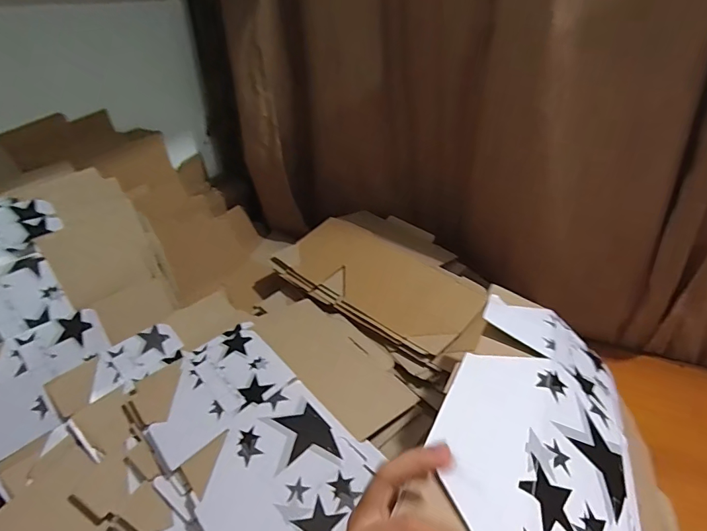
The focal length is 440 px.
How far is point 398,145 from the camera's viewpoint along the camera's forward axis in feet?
3.04

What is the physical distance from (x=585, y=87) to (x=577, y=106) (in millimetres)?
26

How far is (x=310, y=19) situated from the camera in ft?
2.63

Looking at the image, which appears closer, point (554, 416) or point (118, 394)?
point (554, 416)

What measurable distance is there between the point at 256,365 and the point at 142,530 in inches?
9.59

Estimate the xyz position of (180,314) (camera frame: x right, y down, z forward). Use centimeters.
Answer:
(-30.9, 8.8, 78.0)

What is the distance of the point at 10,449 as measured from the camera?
56.8 cm

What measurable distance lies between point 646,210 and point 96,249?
34.46 inches

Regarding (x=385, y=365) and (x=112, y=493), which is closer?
(x=112, y=493)

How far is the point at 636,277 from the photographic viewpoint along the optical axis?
750mm

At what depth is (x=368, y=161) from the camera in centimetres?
97.3

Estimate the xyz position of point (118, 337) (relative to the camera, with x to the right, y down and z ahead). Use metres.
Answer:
(-0.371, 0.113, 0.691)

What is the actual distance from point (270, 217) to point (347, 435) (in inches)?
22.59

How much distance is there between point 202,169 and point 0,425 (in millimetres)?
625

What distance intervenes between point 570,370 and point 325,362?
36.0 cm

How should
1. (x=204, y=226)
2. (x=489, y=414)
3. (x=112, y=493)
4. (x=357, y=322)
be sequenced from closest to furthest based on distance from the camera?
(x=489, y=414)
(x=112, y=493)
(x=357, y=322)
(x=204, y=226)

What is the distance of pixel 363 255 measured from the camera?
34.92 inches

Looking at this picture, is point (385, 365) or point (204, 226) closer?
point (385, 365)

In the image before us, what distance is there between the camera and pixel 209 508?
0.53 meters

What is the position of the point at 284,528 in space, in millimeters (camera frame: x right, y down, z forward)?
(-79, 300, 499)

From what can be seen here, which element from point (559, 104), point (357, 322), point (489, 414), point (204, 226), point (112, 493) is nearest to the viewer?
point (489, 414)

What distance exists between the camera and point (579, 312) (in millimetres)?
854

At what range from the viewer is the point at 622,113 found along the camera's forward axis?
2.026 feet
